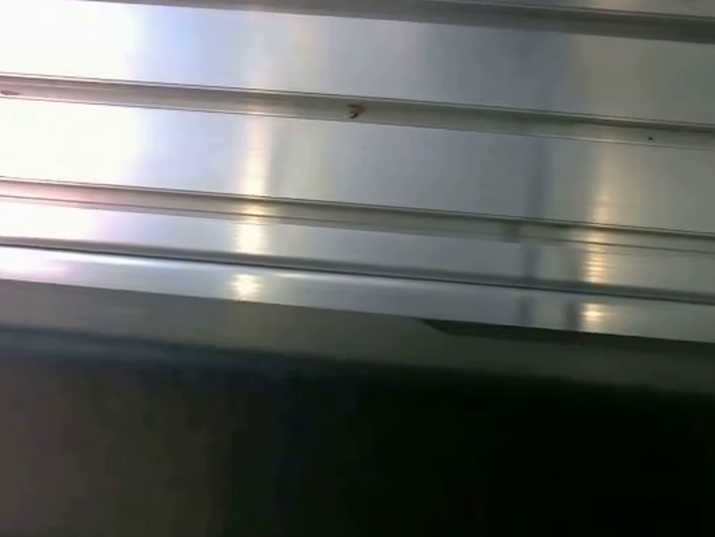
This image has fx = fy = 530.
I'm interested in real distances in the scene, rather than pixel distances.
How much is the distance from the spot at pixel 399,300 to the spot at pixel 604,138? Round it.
About 0.10 m.
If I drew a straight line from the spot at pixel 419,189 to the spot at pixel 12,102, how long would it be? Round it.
About 0.16 m.
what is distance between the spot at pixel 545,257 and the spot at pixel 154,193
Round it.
About 0.15 m.
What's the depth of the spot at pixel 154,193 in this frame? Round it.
About 0.21 m.
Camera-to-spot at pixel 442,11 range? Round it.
About 0.20 m.
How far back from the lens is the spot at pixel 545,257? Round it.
About 0.20 m.
